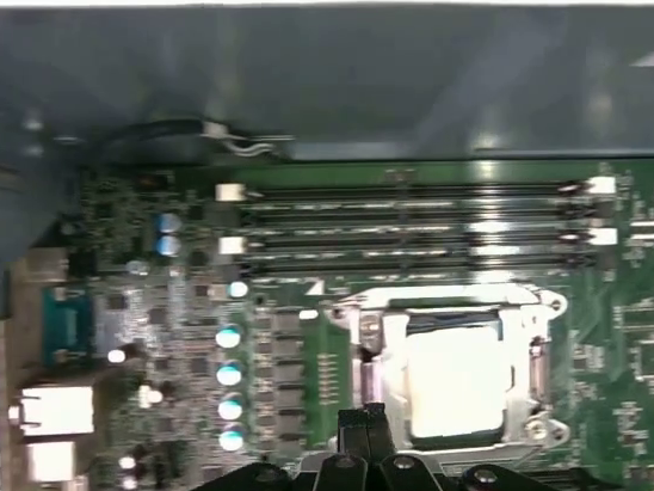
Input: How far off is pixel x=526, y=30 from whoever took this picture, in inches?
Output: Looks like 3.4 inches.
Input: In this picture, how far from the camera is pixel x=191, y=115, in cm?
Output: Approximately 14.2 centimetres.
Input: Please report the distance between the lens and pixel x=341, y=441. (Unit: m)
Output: Roughly 0.135 metres from the viewpoint.
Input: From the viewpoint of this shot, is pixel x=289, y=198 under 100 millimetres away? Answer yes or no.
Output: No
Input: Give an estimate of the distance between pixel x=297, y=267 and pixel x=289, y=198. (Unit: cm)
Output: It's about 2.8 centimetres.
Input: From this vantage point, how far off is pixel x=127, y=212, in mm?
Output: Roughly 196 millimetres.
